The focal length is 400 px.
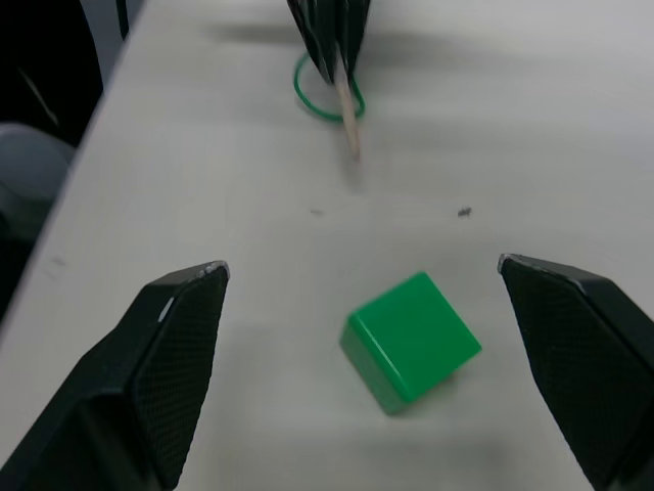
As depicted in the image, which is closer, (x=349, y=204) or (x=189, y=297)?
(x=189, y=297)

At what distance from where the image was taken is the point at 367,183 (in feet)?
0.57

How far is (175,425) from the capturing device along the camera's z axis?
6.8 centimetres

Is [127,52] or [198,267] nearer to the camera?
[198,267]

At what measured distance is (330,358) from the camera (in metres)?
0.13

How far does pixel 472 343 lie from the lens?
0.11 m

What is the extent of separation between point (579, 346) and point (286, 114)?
0.514 ft

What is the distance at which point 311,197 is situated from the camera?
168 mm

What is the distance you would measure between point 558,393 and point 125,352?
0.08 meters

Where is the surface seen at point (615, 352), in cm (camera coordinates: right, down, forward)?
(4.5, 1.7, 6.2)

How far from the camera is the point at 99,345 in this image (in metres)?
0.07

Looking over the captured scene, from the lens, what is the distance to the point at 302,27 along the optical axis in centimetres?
14.2

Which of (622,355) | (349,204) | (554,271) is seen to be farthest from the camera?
(349,204)

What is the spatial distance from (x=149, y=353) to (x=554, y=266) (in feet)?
0.27

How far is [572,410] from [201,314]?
0.07 meters

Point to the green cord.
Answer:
(324,97)

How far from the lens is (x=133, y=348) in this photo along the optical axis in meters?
0.06

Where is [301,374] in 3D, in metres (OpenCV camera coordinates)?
(-0.008, 0.041, 0.124)
